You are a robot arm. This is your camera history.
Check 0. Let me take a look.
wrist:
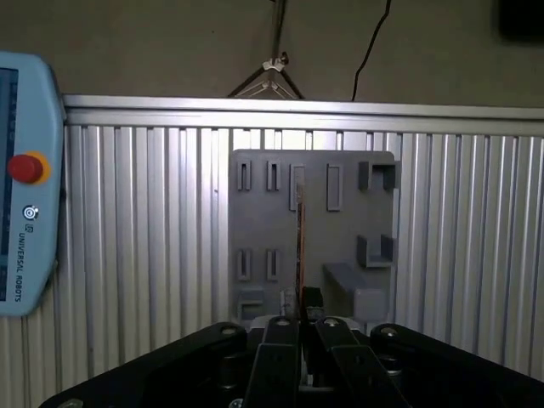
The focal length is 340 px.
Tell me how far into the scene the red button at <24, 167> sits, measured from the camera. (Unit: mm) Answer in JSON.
{"estimate_mm": 350}
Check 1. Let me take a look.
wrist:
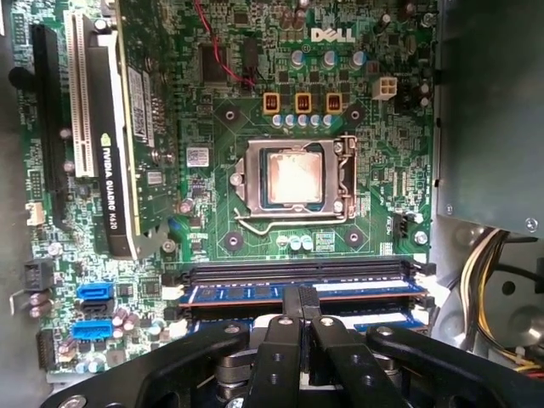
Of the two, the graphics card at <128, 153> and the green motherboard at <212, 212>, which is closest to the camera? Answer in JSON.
{"estimate": "graphics card"}
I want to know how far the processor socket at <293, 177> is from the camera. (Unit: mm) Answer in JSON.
{"estimate_mm": 199}
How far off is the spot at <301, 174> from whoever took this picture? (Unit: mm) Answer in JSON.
{"estimate_mm": 199}
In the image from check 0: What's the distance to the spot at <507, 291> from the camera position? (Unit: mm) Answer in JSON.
{"estimate_mm": 456}
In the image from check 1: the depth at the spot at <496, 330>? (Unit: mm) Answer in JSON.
{"estimate_mm": 236}
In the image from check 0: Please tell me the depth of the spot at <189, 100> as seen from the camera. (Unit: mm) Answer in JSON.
{"estimate_mm": 412}
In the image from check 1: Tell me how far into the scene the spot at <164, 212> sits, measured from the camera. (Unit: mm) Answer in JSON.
{"estimate_mm": 165}
